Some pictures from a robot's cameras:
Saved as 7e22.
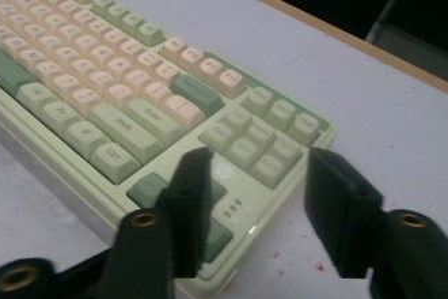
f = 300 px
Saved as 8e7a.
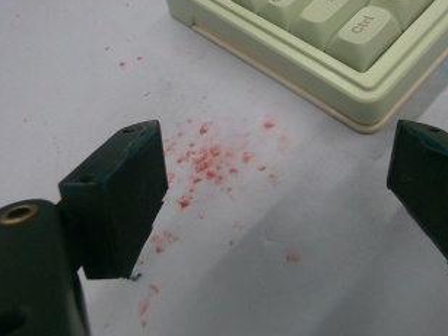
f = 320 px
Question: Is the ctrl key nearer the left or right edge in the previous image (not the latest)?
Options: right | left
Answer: left

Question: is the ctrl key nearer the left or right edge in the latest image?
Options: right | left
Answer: right

